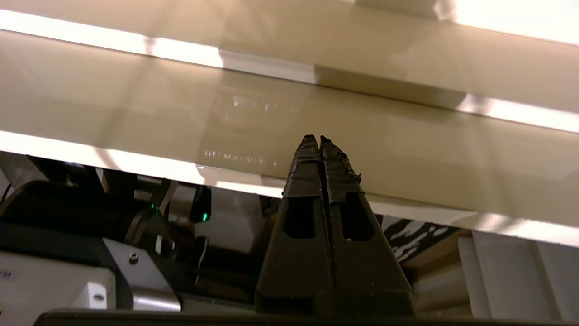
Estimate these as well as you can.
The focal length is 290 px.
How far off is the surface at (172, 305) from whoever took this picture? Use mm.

308 mm

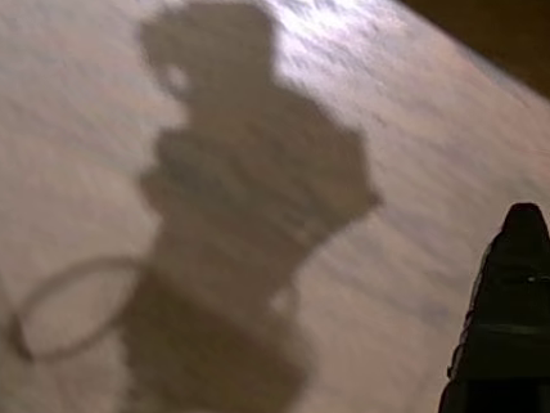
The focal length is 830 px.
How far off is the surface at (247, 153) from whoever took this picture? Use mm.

545 mm

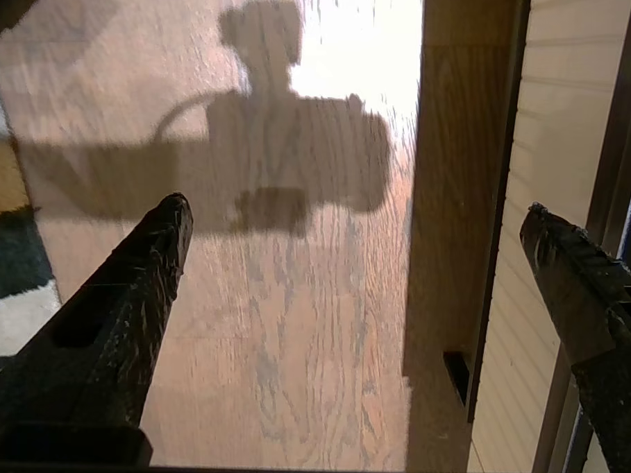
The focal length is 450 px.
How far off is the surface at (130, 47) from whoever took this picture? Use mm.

402 mm

